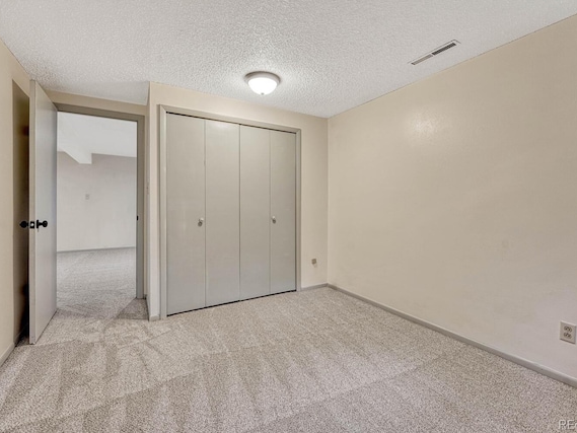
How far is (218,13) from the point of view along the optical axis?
1.80 metres

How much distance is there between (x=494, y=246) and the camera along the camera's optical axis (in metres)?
2.13

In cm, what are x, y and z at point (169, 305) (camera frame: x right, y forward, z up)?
(-121, 297, -92)

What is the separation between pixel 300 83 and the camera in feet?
9.17

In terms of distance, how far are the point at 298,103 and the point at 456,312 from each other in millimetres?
2728

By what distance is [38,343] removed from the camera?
239 cm

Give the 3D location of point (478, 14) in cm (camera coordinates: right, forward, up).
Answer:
(119, 174, 127)

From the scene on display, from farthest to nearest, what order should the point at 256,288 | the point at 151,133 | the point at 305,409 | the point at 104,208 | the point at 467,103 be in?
the point at 104,208
the point at 256,288
the point at 151,133
the point at 467,103
the point at 305,409

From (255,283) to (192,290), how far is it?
29.1 inches

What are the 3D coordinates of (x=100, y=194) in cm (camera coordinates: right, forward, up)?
(-467, 730, 56)

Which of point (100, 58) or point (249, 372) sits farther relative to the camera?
point (100, 58)

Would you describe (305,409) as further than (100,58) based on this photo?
No

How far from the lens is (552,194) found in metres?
1.82

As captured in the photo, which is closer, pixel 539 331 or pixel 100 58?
pixel 539 331

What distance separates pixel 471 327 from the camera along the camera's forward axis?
7.50 ft

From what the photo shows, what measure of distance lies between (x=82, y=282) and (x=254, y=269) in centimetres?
279

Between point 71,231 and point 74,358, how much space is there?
19.9 feet

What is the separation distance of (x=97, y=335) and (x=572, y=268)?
11.9 ft

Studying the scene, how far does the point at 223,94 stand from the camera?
3.13 meters

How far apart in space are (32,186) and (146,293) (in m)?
1.70

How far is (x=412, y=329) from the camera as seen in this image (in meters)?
2.61

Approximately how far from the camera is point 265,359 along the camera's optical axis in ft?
6.94

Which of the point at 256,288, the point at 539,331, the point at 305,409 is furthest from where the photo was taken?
the point at 256,288
